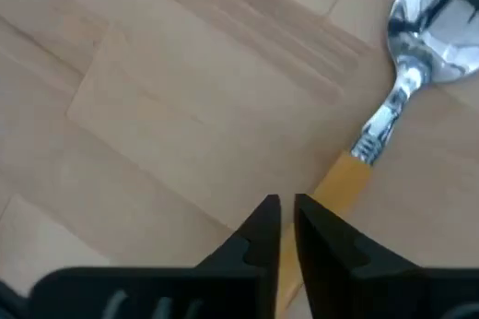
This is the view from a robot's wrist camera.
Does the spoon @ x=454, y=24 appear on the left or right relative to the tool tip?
right
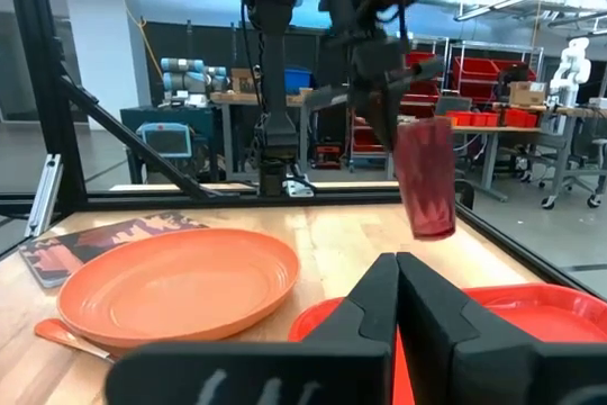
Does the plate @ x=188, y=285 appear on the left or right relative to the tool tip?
left
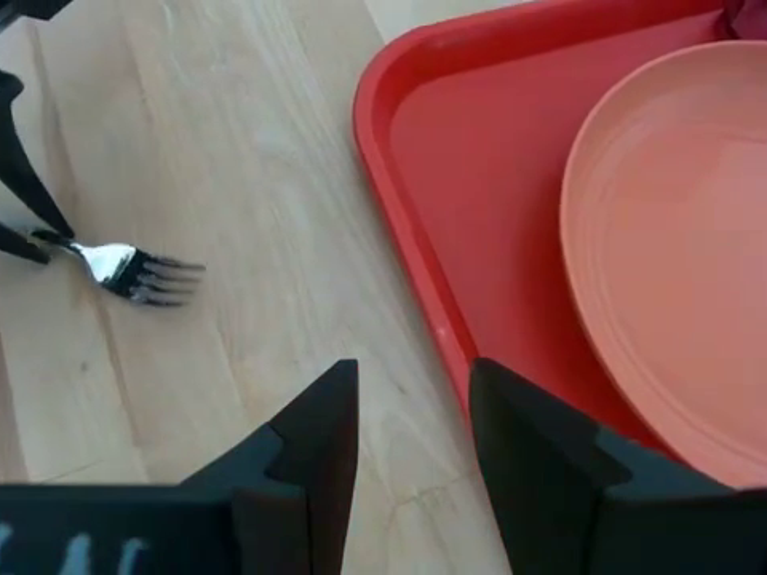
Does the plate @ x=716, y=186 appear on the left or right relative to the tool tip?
right
